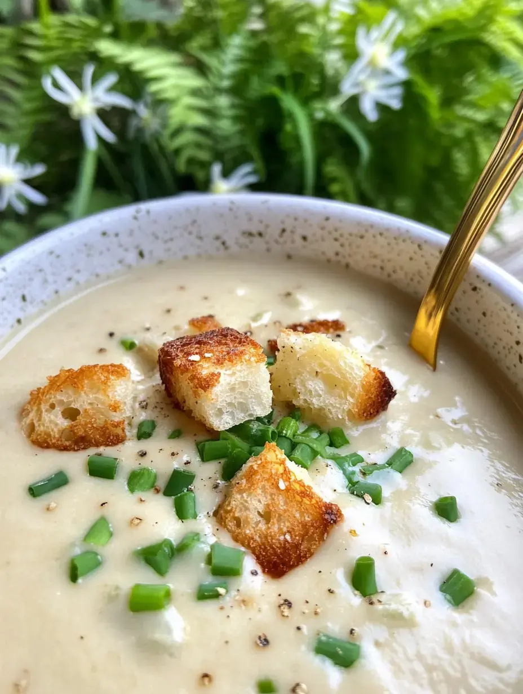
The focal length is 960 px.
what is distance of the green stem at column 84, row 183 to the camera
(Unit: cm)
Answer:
Depth: 38.7 centimetres.
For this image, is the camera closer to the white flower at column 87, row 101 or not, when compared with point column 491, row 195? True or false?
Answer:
false
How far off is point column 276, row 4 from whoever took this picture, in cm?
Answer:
I'd say 40.7 centimetres.
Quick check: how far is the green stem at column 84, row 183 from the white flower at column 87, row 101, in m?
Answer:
Around 0.033 metres.
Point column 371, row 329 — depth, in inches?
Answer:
The camera is 13.0 inches from point column 371, row 329.
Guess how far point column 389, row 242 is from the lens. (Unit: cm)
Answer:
The depth is 34.4 centimetres.
